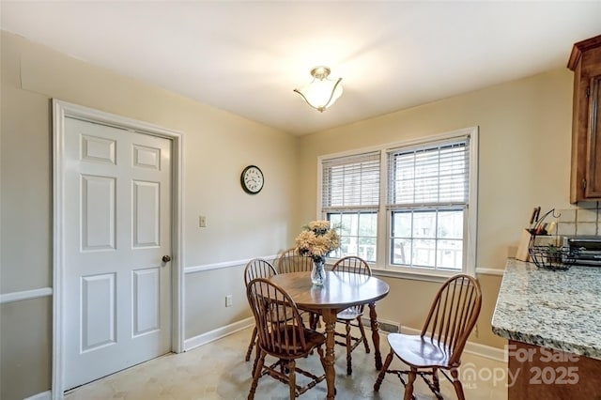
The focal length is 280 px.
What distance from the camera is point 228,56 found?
2.03 metres

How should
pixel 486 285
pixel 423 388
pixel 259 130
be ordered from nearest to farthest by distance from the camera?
pixel 423 388 → pixel 486 285 → pixel 259 130

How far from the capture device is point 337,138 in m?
3.64

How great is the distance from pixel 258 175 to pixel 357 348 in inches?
85.9

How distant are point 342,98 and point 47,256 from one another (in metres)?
2.69

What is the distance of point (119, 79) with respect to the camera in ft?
7.52

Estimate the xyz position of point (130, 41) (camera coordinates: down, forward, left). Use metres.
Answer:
(-1.05, 1.86, 1.13)

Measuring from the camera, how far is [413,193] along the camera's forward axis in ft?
9.88

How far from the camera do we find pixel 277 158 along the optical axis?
374 cm

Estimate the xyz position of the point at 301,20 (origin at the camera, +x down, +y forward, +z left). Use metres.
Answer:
(-1.05, 1.63, -0.01)

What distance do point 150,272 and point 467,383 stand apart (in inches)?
108

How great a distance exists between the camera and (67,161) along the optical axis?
2.07m

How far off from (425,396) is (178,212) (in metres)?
2.50

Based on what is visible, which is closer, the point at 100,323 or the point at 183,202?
the point at 100,323

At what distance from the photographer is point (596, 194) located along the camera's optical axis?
1859 millimetres

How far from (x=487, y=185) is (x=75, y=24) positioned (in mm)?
3298

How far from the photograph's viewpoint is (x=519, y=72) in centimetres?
226

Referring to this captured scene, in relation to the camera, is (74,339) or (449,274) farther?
(449,274)

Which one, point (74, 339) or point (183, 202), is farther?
point (183, 202)

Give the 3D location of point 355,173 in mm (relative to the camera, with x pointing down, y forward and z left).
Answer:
(-336, 3516, -691)

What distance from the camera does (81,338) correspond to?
2125mm

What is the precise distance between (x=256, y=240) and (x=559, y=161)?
9.73 ft

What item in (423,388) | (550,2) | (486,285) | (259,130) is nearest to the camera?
(550,2)
